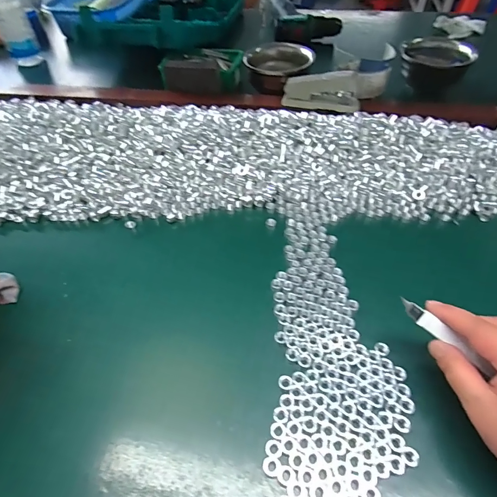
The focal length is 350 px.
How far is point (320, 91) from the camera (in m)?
0.553
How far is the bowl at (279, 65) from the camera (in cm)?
64.9
